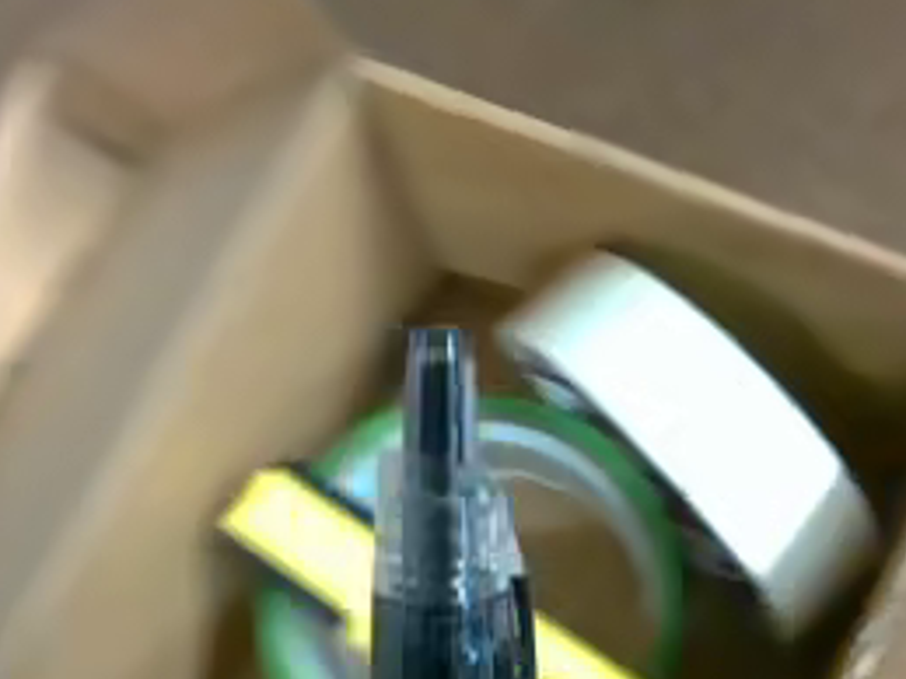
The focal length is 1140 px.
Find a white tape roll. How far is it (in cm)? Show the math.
Location: (617, 348)
Edge pixels: (555, 284), (851, 581)
Apparent size = sqrt((851 - 555)^2 + (581 - 284)^2) = 419 px
Physical size: about 8.3 cm
Depth = focal length * physical size / apparent size = 1140 * 8.3 / 419 = 22.6 cm
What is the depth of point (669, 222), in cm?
22.1
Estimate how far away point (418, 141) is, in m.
0.245
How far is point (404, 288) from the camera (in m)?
0.288
